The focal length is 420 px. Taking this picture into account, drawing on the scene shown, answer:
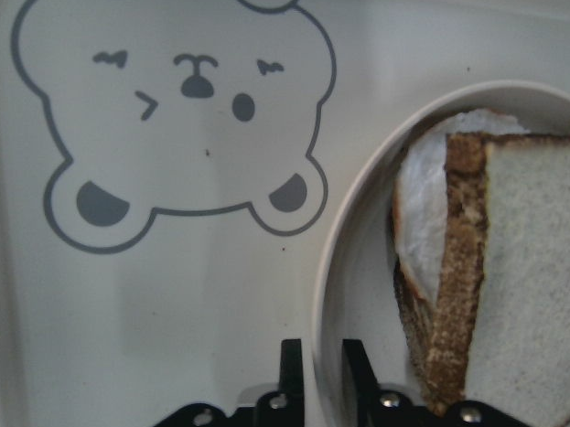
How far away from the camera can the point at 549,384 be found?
0.169 m

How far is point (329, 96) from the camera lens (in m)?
0.177

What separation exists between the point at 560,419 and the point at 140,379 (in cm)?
17.3

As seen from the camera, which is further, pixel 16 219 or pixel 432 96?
pixel 432 96

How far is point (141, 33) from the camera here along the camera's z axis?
0.489 feet

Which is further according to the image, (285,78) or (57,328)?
(285,78)

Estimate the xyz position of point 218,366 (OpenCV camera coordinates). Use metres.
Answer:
(-0.027, 0.061, 0.170)

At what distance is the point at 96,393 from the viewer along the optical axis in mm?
154

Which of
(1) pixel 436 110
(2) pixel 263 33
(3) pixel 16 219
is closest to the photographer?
(3) pixel 16 219

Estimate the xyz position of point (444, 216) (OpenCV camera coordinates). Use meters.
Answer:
(0.058, 0.001, 0.155)

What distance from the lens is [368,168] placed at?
0.183 meters

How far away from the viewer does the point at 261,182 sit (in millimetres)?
170

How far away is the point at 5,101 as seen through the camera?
0.136 m

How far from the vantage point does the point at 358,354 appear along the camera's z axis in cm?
14.4

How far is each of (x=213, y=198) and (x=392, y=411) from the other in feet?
0.316

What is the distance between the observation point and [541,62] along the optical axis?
0.219 meters

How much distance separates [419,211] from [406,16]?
0.296ft

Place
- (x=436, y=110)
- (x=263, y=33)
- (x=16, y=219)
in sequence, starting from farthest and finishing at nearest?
(x=436, y=110) > (x=263, y=33) > (x=16, y=219)

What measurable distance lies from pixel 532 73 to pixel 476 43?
0.040m

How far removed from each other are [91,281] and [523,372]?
0.541 feet

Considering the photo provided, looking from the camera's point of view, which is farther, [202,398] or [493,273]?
[202,398]

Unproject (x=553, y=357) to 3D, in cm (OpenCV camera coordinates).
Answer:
(10.7, 5.7, 16.6)

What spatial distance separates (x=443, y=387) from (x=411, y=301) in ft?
0.111
